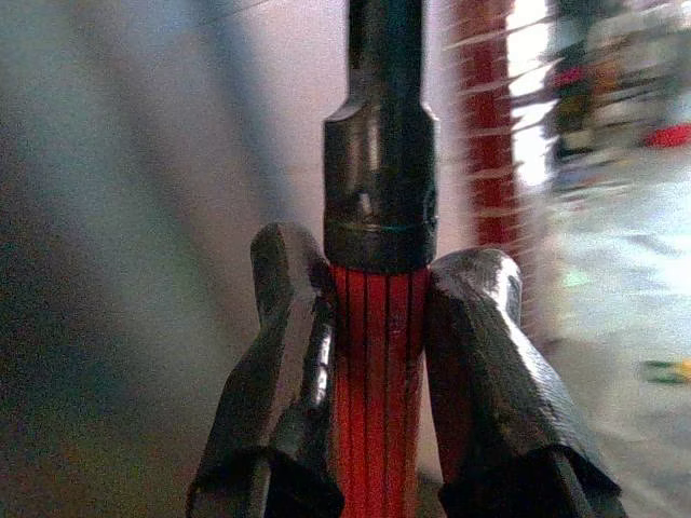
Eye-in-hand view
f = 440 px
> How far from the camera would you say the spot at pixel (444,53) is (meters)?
About 0.472 meters.
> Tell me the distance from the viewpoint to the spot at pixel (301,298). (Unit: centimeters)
About 8.0 centimeters.
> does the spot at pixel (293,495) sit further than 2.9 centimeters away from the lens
Yes.
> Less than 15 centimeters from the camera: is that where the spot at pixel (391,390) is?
Yes.
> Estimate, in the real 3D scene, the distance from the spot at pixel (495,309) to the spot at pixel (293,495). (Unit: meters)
About 0.043 meters.
